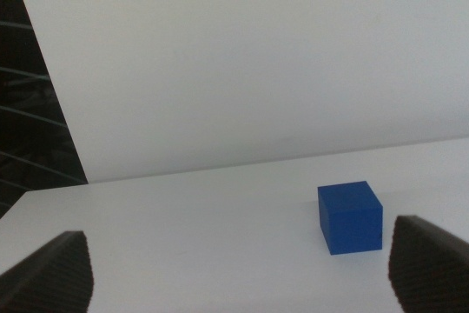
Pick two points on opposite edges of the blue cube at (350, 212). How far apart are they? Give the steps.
Physical span ~ 6.8 cm
Edges: (348, 183), (355, 252)
Apparent span = sqrt((355 - 348)**2 + (252 - 183)**2) = 69 px
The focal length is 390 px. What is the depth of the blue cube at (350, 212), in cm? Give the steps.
Depth = focal length * physical span / apparent span = 390 * 6.8 / 69 = 38.4 cm
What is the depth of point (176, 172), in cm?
65.7
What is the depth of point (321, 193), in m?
0.400
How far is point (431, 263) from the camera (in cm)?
9.8
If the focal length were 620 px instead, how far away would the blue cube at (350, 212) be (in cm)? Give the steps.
Depth = focal length * physical span / apparent span = 620 * 6.8 / 69 = 61.1 cm
